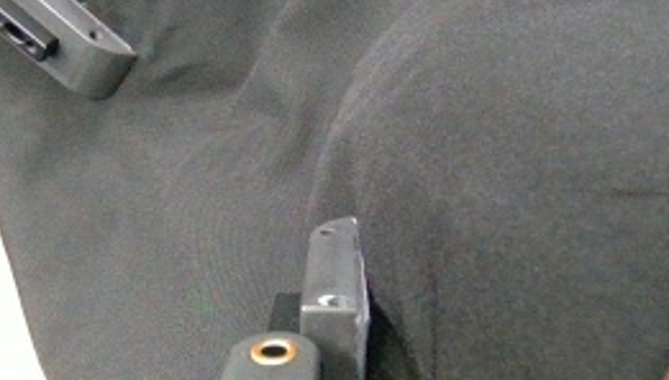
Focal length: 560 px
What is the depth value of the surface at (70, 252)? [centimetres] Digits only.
16.1

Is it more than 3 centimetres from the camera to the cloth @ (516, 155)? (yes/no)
Yes.

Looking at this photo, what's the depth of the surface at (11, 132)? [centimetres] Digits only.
17.6

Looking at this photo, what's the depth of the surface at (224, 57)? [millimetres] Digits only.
156

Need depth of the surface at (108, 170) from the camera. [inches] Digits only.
6.5

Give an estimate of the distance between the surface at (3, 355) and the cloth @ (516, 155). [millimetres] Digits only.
502

